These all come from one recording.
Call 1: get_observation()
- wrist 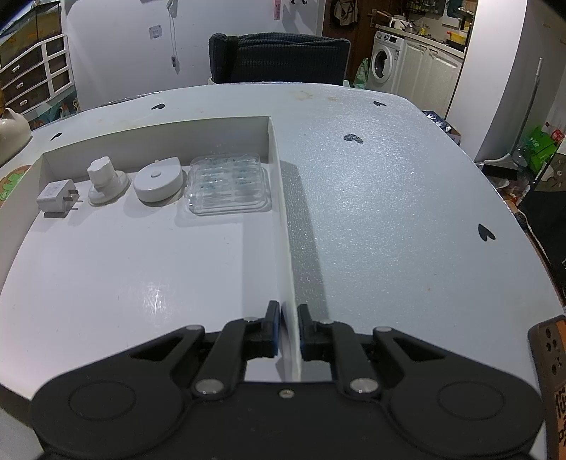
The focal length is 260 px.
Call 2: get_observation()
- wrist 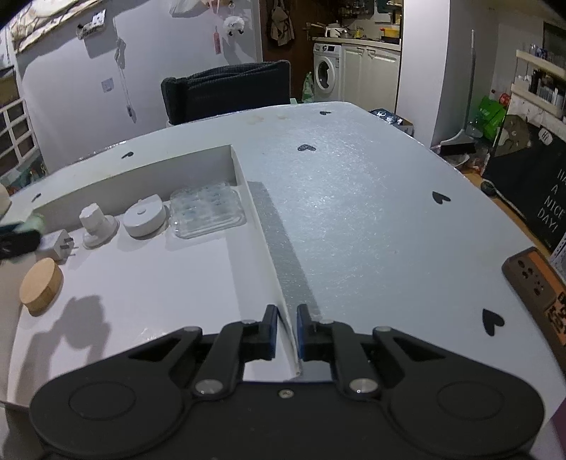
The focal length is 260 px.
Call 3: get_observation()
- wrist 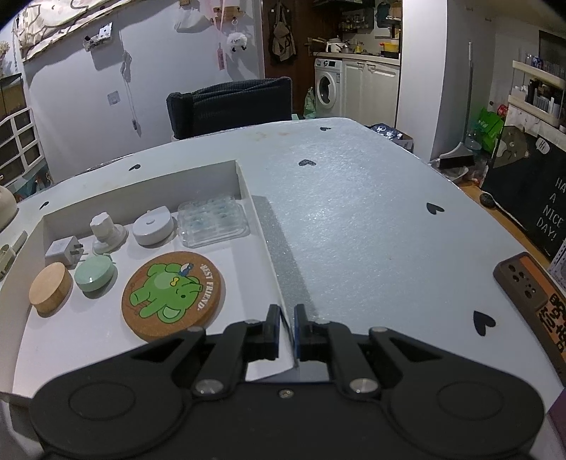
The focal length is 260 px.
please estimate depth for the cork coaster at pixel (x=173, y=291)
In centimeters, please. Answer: Around 21.1 cm
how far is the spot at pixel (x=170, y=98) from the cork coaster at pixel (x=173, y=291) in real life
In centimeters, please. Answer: Around 63.3 cm
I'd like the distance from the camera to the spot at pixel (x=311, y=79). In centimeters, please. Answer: Around 276.7 cm
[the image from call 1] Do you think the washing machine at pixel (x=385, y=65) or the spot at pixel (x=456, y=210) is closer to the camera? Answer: The spot at pixel (x=456, y=210)
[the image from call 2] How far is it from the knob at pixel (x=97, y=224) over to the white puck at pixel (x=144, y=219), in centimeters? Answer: Around 6.7 cm
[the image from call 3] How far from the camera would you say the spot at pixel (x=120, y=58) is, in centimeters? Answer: Around 72.1 cm
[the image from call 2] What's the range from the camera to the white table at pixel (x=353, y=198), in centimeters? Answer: Around 28.6 cm
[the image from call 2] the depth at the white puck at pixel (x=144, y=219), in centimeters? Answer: Around 24.9 cm
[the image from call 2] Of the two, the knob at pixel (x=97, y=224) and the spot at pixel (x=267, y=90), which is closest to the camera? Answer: The knob at pixel (x=97, y=224)
